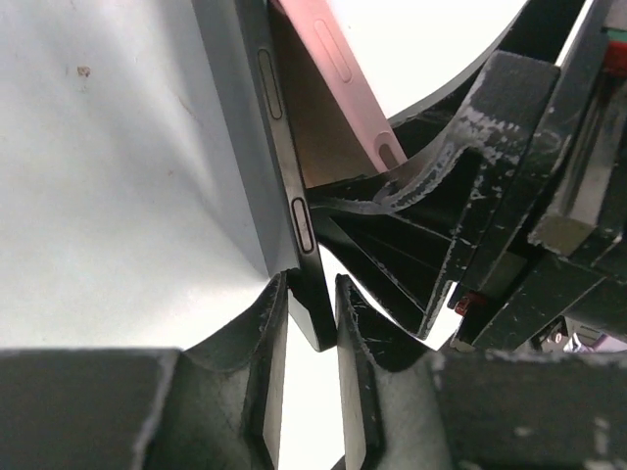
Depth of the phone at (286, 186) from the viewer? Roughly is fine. 0.12 metres
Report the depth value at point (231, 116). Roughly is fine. 0.15 metres
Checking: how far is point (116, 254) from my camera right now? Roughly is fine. 0.15 metres
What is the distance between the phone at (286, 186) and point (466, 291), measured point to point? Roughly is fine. 0.07 metres
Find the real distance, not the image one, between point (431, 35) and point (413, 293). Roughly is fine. 0.17 metres
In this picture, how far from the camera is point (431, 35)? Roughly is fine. 0.23 metres
